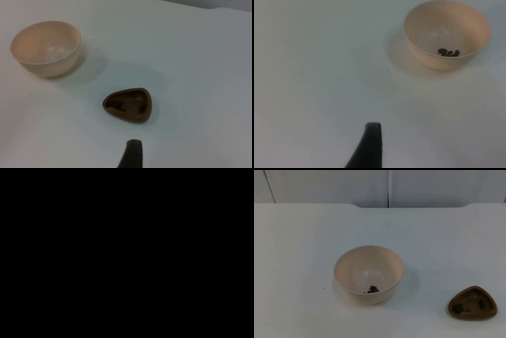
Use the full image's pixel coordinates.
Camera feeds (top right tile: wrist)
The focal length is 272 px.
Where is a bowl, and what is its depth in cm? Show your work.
Position in the image: (447, 34)
Endpoints: (415, 56), (473, 7)
Size in the image = sqrt((473 - 415)^2 + (56 - 7)^2) = 76 px
Real size ≈ 14.0 cm
Distance from the camera = focal length * real size / size in the image = 272 * 14.0 / 76 = 50.1 cm
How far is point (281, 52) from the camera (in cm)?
54.1
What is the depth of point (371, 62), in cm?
51.5
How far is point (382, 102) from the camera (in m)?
0.457
